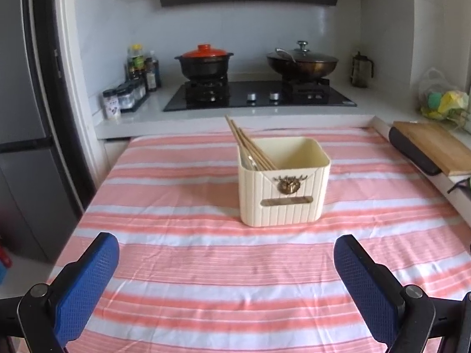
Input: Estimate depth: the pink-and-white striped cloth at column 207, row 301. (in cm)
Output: 34.0 cm
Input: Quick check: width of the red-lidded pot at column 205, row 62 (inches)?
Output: 7.8 in
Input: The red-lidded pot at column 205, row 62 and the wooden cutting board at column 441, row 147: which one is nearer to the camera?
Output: the wooden cutting board
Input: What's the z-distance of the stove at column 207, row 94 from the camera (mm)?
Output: 1034 mm
